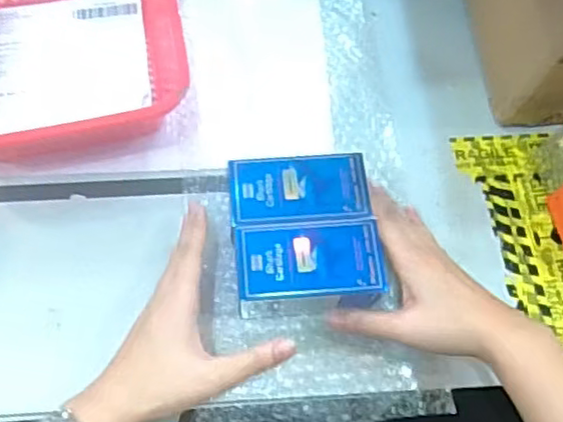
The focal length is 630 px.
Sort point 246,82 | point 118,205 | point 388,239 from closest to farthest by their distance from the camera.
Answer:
point 388,239 < point 118,205 < point 246,82

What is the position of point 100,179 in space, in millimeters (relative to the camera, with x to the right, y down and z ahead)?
(-157, -27, 537)

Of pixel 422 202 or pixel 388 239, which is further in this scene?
pixel 422 202

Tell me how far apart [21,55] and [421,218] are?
394 mm

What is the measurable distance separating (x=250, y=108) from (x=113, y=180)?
14.0cm

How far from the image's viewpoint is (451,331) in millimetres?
434

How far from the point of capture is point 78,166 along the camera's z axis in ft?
1.754

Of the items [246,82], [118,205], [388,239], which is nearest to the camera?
[388,239]

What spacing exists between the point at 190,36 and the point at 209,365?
1.090 feet

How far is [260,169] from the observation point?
48.4 centimetres

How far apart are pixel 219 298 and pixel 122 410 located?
138mm

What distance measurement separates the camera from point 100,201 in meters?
0.530

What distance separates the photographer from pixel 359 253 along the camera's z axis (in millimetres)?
461

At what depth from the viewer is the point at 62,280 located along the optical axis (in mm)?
502

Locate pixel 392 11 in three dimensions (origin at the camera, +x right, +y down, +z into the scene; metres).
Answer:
(0.109, -0.197, 0.616)

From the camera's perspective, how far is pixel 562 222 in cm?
53.6

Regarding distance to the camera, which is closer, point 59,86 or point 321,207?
point 321,207

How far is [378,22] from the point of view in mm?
609

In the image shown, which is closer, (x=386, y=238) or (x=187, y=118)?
(x=386, y=238)

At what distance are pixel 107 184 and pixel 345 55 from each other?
0.250 metres

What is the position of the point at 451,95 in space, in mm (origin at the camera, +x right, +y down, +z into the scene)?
(158, -108, 587)

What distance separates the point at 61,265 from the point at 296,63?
280 mm

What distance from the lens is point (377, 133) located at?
1.847 ft
